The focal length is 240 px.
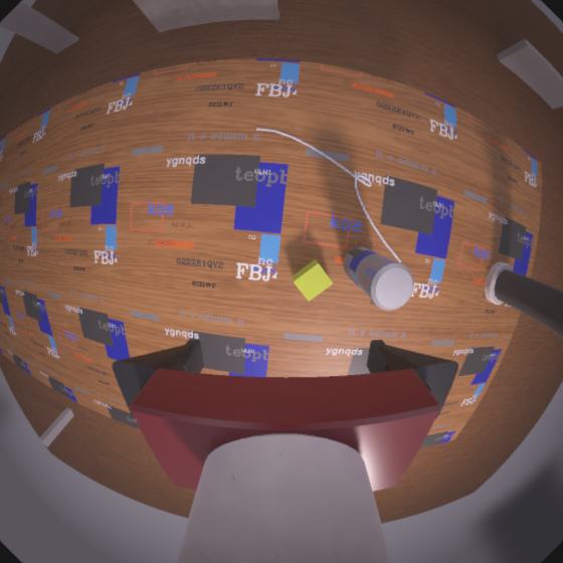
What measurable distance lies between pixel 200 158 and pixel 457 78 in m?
1.745

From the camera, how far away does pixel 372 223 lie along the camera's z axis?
13.38 inches

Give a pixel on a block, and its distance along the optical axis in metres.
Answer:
(312, 279), 0.333 metres

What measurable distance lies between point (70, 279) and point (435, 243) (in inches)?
28.78

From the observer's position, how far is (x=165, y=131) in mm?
305

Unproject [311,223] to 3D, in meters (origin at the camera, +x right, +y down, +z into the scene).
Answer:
(0.044, -0.086, 0.346)

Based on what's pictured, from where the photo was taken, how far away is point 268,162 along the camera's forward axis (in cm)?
32.2

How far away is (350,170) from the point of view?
0.322m

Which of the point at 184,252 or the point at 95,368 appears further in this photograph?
the point at 95,368

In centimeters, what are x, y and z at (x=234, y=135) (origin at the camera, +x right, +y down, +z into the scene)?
(-7.1, -22.2, 31.0)

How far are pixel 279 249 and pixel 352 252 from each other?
10.8cm

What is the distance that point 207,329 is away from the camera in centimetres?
39.6

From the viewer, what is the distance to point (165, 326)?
0.397 meters

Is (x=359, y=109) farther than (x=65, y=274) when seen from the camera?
No

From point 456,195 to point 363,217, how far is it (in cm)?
19.4

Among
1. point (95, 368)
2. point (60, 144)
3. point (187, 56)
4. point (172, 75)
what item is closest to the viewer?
point (172, 75)

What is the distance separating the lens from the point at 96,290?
382 millimetres

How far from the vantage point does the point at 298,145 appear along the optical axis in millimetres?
314

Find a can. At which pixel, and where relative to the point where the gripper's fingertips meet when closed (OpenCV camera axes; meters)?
[379,277], offset (0.098, -0.049, 0.089)
